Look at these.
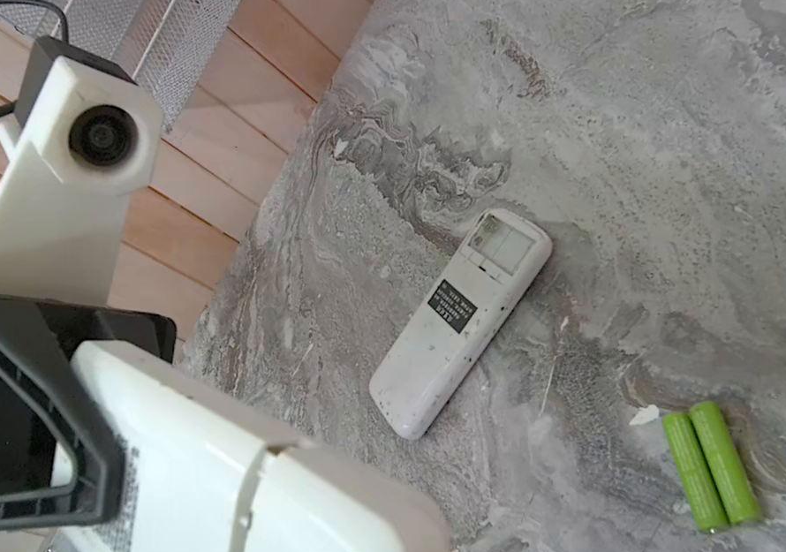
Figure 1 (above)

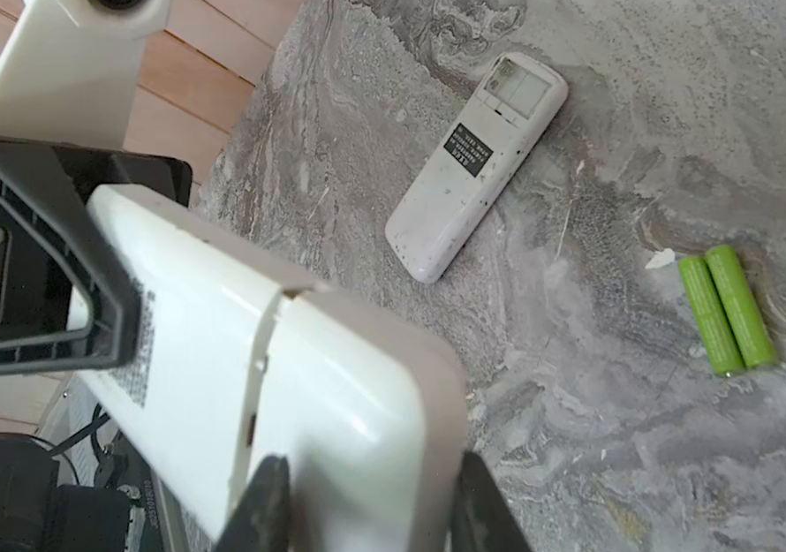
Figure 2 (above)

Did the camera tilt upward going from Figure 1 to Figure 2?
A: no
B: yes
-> A
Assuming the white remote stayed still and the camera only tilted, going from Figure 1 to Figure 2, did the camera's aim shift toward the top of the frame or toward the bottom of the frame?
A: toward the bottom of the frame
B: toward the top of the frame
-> A
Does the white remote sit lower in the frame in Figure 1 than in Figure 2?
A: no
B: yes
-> B
